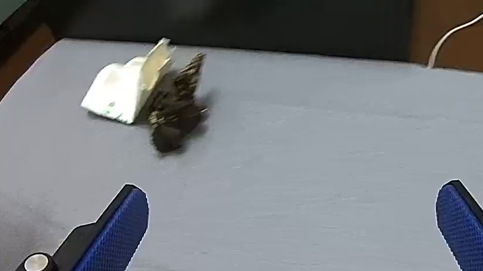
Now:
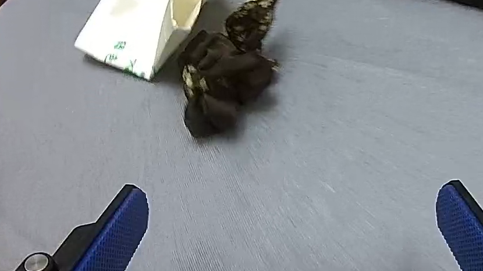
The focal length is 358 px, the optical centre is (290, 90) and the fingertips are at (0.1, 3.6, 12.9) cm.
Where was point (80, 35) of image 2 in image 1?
[84, 99]
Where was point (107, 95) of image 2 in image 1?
[103, 136]
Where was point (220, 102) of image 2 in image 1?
[171, 128]
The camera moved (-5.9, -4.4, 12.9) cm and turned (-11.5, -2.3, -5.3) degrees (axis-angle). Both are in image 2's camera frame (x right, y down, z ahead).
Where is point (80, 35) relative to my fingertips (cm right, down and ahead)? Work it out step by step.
In image 1: (84, 99)
Lens distortion: too large to triangulate
Depth ≈ 23.2 cm
Right of the camera ≈ -15.7 cm
Down from the camera ≈ -4.1 cm
From the fingertips = (right, down, depth) - fingertips = (-15.7, -4.1, 23.2) - (0.1, 3.6, 12.9) = (-15.8, -7.7, 10.3) cm
Between the fingers? no
